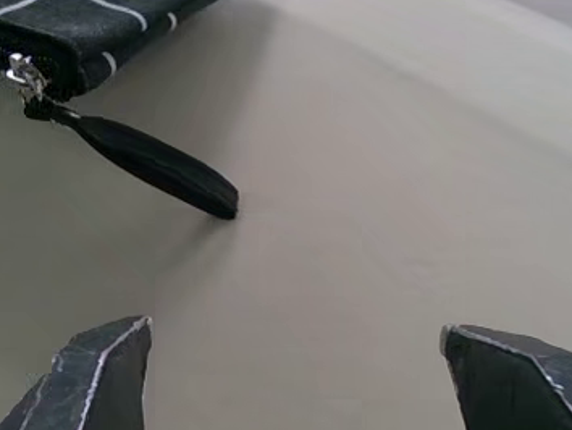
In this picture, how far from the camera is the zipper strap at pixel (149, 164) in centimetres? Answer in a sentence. The depth is 17.0 cm.
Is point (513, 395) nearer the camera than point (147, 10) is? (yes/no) yes
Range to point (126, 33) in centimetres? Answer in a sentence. I'd say 17.2 cm.
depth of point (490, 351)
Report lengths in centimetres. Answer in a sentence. I'd say 8.5 cm.
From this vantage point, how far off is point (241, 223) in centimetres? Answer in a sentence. I'd say 17.7 cm.
